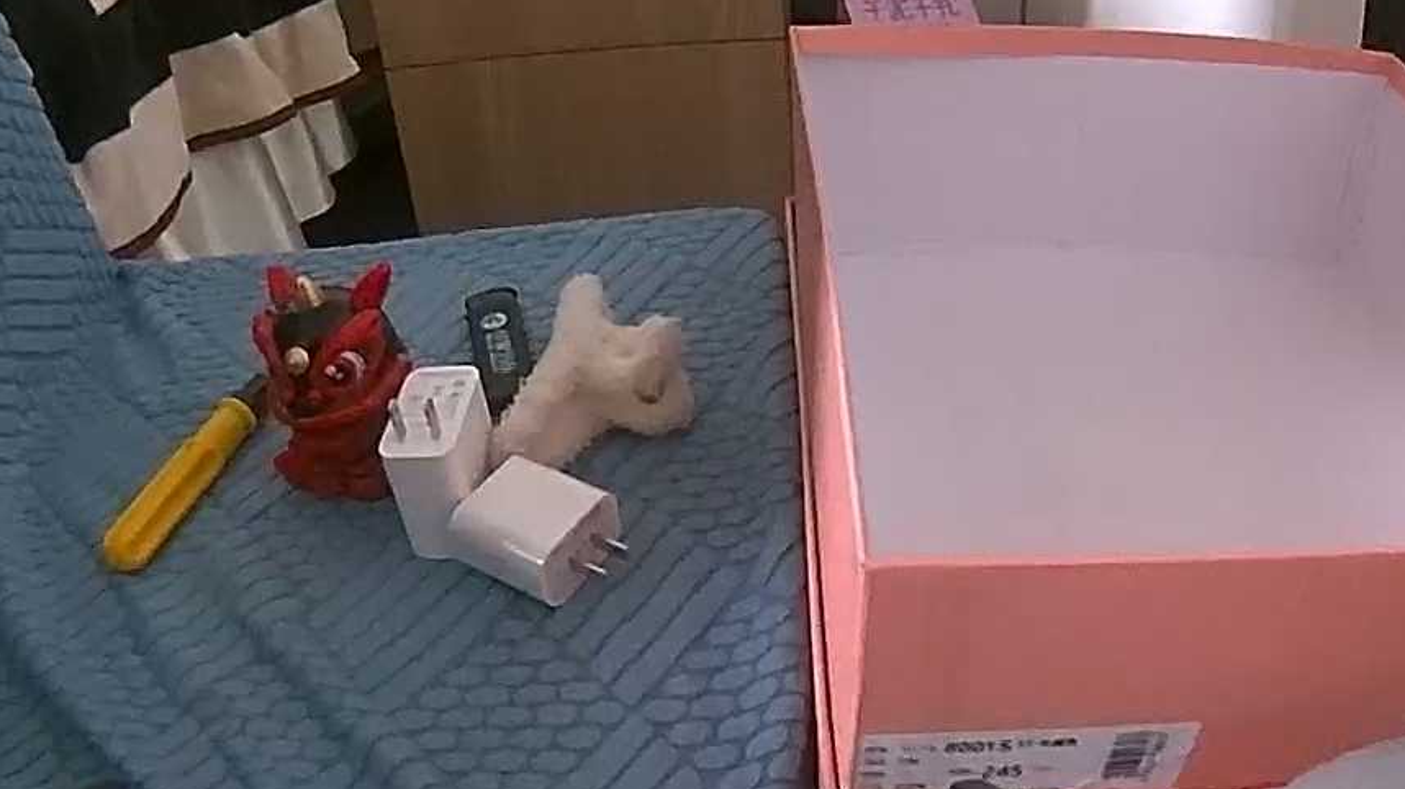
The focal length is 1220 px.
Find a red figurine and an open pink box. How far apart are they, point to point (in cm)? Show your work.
Red figurine: at (333, 392), depth ≈ 45.0 cm
Open pink box: at (1263, 408), depth ≈ 46.2 cm
Gap in the image plane ≈ 38.7 cm
Depth gap = 46.2 - 45.0 = 1.2 cm
Distance = sqrt(gap in the image plane^2 + depth gap^2) = sqrt(38.7^2 + 1.2^2) = 38.7 cm
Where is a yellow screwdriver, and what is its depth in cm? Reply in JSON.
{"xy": [177, 485], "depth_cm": 49.2}
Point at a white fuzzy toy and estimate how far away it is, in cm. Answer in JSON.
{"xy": [600, 375], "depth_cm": 47.1}
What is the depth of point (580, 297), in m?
0.503
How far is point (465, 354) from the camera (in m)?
0.552
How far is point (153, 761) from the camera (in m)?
0.399
